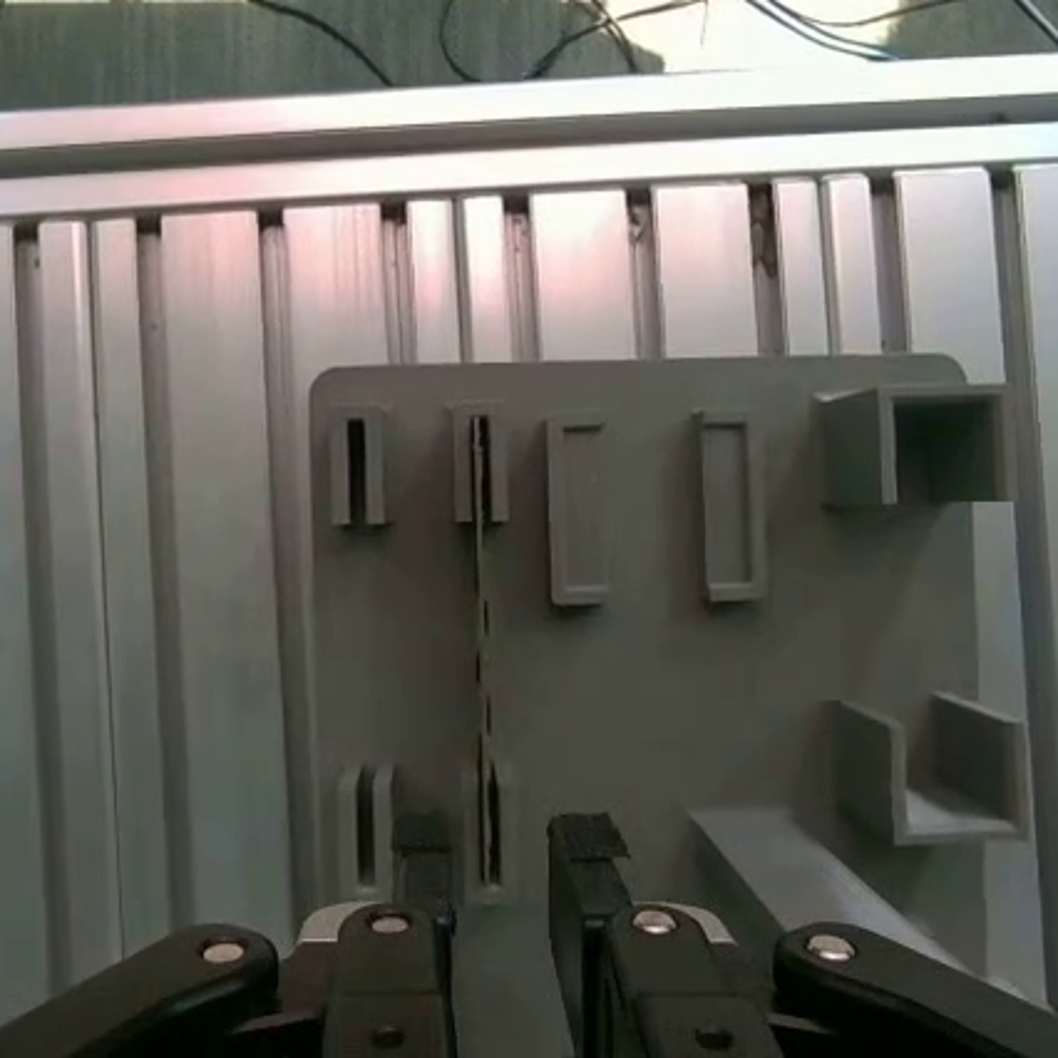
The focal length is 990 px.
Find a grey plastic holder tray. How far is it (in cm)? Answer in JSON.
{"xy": [731, 537], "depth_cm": 29.8}
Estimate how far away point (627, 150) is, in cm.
31.8
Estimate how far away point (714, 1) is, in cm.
116.7
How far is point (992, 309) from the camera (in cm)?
31.6
